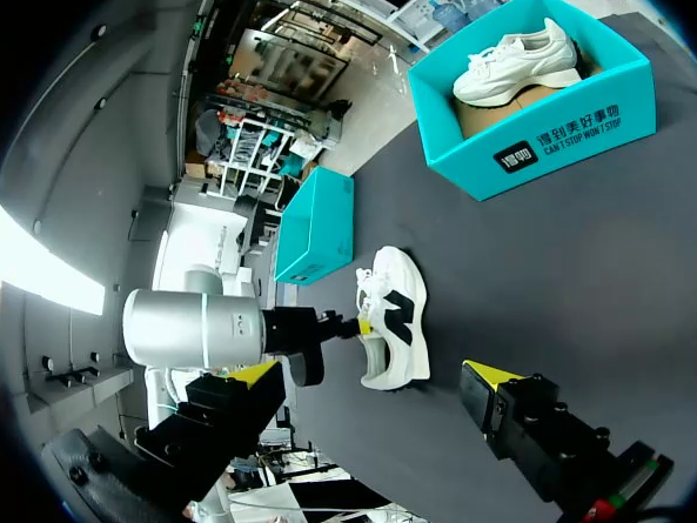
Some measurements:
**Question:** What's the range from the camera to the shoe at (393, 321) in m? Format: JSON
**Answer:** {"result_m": 0.42}

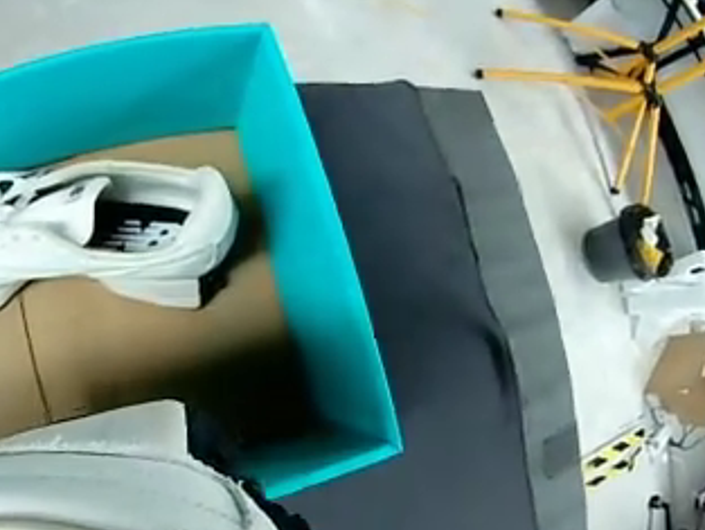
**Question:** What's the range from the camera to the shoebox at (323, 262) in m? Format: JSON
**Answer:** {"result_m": 0.30}

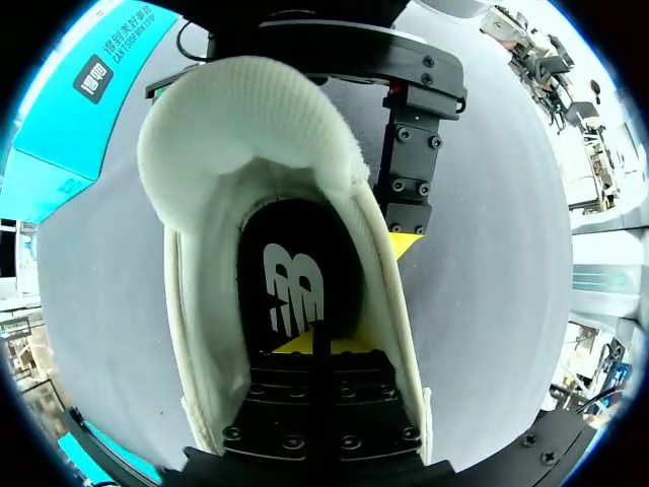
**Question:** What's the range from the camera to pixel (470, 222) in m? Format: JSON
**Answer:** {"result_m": 0.15}

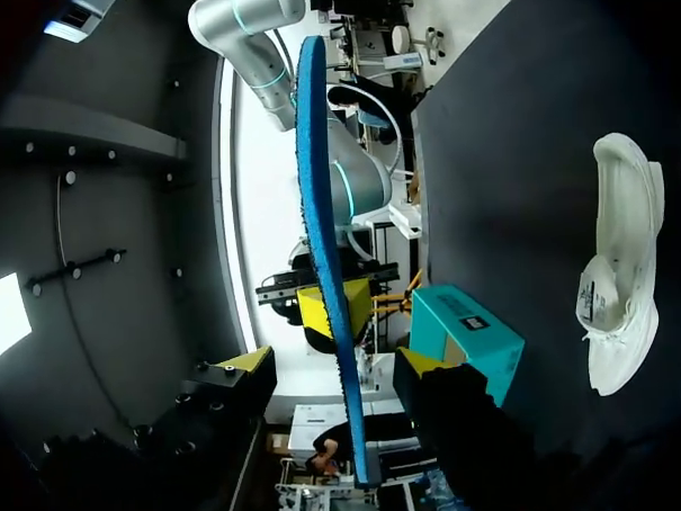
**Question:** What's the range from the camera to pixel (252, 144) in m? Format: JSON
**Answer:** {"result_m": 2.94}

